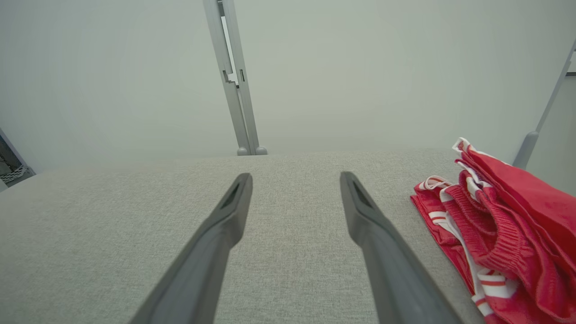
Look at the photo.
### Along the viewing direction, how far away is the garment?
160 mm

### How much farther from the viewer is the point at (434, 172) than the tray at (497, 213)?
I can't find the tray in this picture.

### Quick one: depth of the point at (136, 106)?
748 mm

